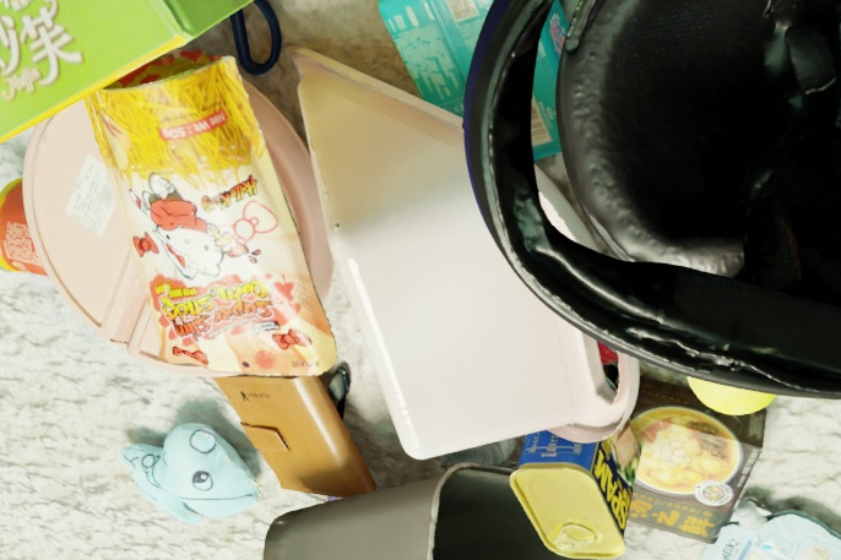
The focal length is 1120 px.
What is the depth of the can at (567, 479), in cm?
73.9
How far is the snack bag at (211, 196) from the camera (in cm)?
69.9
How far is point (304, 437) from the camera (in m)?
0.919
